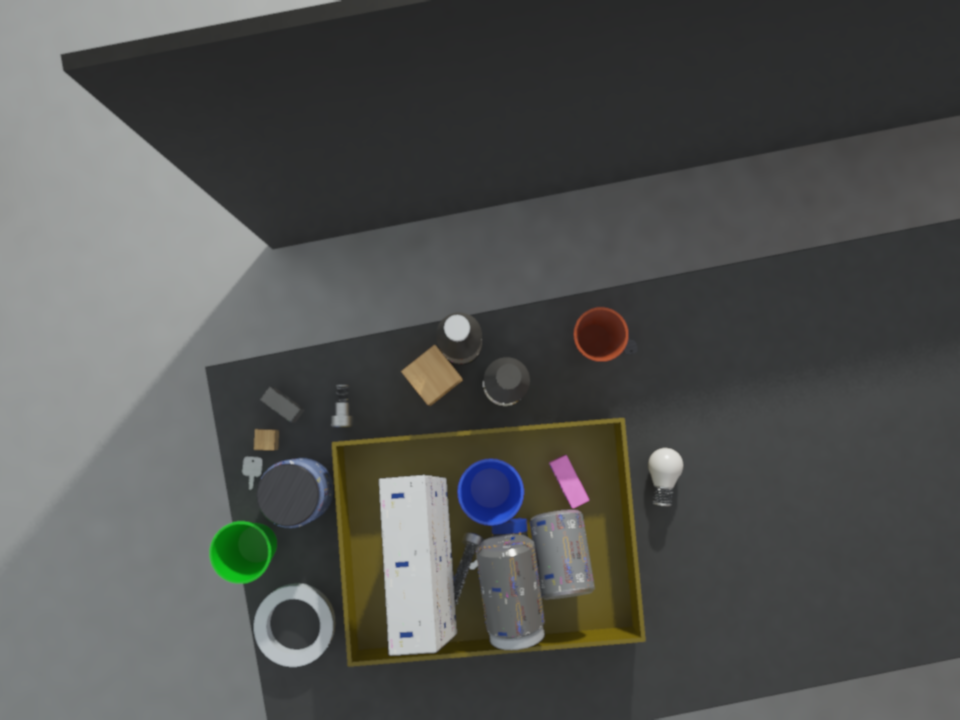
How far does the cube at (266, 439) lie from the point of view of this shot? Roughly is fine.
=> 132 cm
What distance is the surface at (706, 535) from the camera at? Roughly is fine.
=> 133 cm
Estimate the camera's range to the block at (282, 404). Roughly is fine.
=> 131 cm
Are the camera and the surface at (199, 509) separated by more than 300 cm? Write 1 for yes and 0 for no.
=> 0
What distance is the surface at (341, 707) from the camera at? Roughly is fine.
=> 132 cm
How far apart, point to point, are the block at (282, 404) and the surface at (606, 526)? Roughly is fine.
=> 49 cm
